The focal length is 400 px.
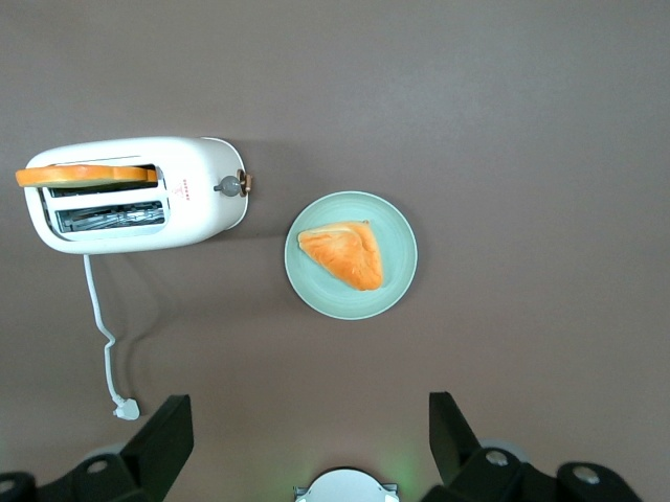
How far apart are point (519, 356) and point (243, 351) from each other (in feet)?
1.49

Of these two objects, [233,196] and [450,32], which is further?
[450,32]

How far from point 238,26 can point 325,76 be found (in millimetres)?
139

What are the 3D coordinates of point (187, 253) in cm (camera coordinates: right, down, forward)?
(-23.9, 0.3, 63.6)

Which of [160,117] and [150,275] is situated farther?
[150,275]

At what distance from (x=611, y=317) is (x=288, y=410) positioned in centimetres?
55.2

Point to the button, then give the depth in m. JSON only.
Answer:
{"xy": [227, 186], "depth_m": 0.470}

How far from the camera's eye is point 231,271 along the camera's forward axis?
0.64 meters

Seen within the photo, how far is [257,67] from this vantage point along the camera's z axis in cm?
57.2

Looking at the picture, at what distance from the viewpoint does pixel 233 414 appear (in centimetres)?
69.7

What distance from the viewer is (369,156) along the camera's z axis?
594mm

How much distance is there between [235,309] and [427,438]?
0.40 metres

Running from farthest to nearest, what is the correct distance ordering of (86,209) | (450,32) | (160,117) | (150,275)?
(150,275) → (160,117) → (450,32) → (86,209)

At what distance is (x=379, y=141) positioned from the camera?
589mm

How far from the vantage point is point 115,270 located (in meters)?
0.65

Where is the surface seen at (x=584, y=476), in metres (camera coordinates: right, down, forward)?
(0.054, 0.049, 0.087)

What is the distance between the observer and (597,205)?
0.60 meters

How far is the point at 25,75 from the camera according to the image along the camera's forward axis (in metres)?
0.58
